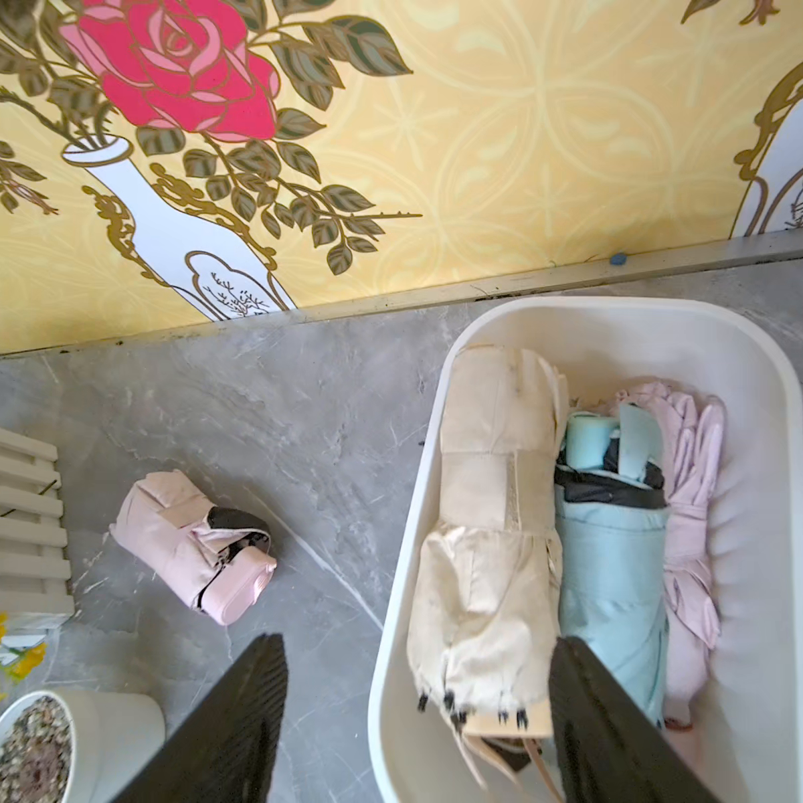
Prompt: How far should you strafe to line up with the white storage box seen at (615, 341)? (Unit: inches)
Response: 4.4 in to the right.

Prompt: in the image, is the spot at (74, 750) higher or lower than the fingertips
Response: Lower.

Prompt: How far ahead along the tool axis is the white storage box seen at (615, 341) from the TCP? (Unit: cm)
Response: About 17.7 cm.

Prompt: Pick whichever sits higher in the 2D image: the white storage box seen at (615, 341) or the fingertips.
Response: The white storage box seen at (615, 341).

